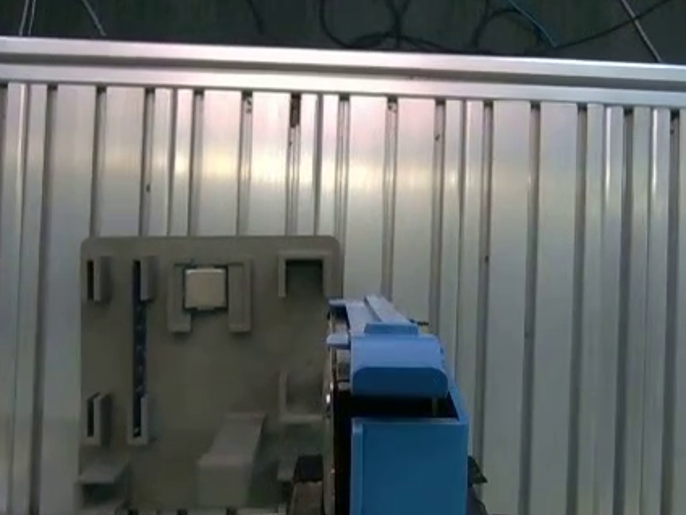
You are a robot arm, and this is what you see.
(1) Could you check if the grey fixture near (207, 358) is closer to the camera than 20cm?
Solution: No
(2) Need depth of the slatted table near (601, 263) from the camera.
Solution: Approximately 53.6cm
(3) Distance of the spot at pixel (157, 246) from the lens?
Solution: Approximately 51.4cm
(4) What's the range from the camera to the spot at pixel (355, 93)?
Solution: Approximately 52.9cm
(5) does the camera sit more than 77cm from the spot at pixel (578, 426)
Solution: No
